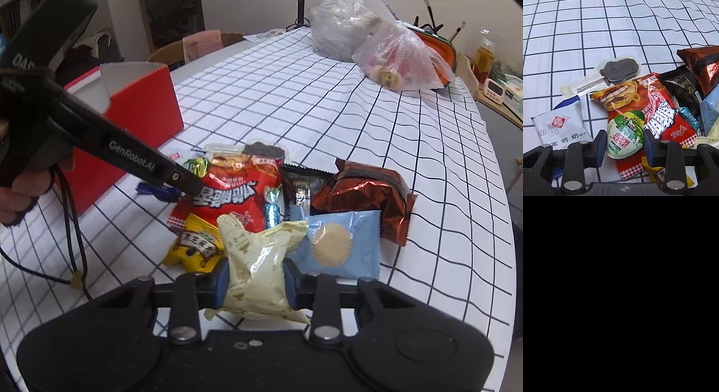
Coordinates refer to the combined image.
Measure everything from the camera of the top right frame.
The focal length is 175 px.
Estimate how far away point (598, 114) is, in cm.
21.0
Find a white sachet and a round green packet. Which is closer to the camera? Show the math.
White sachet: at (561, 126), depth ~ 17.9 cm
Round green packet: at (624, 132), depth ~ 13.9 cm
Comparison: 13.9 < 17.9
Answer: round green packet
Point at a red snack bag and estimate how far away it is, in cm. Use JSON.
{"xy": [659, 113], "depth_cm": 19.0}
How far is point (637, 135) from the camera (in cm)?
13.9
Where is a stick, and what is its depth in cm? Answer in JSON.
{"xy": [619, 70], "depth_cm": 23.5}
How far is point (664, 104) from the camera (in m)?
0.194
